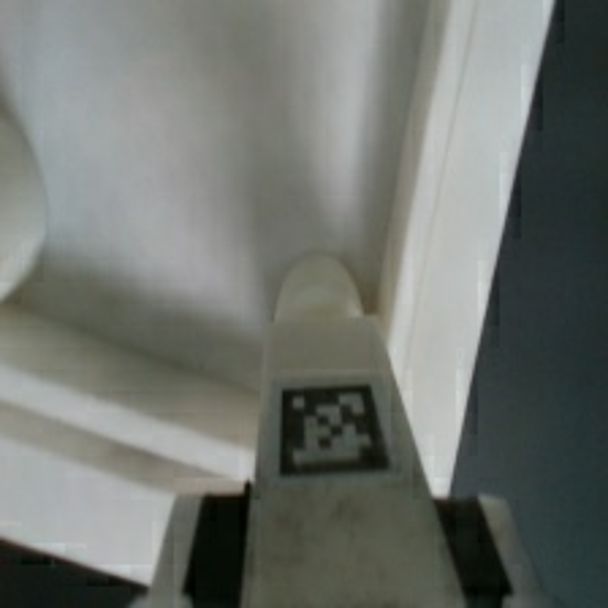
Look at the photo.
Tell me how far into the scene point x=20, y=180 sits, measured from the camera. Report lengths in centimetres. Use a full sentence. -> From the viewpoint of this photo, point x=20, y=180 is 13.9 cm away.
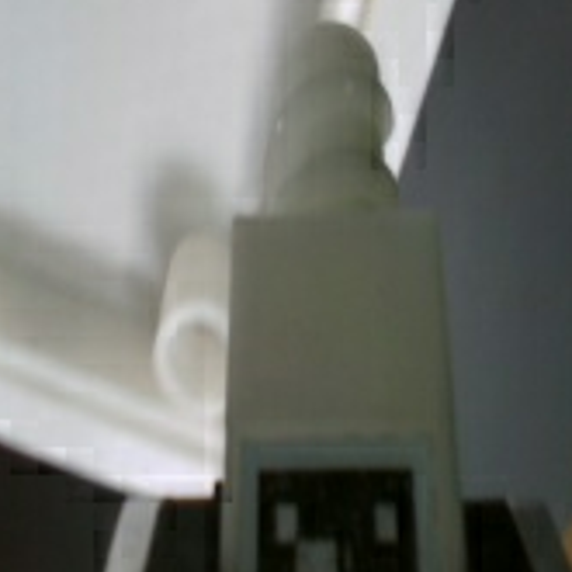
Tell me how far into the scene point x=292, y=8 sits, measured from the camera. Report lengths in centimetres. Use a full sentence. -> From the viewpoint of this photo, point x=292, y=8 is 17.9 cm away.
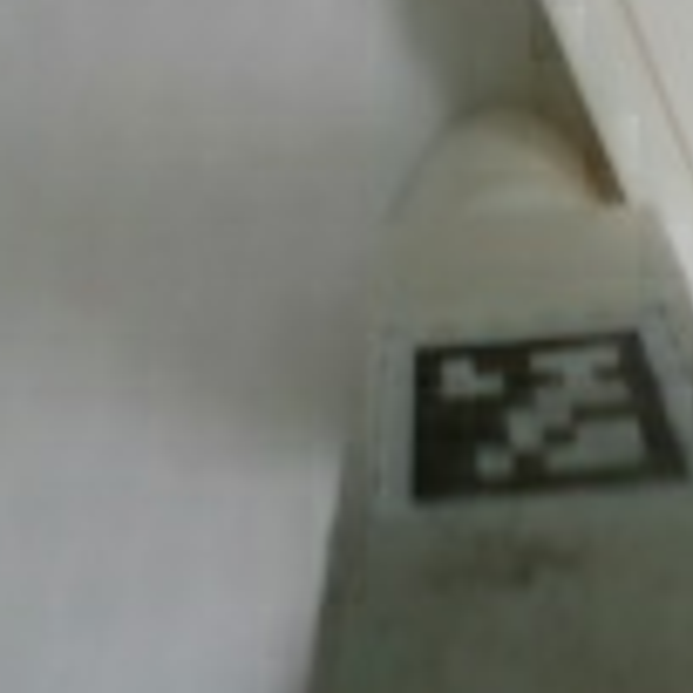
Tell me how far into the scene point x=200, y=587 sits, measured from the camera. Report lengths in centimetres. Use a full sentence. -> From the viewpoint of this photo, point x=200, y=587 is 15.0 cm away.
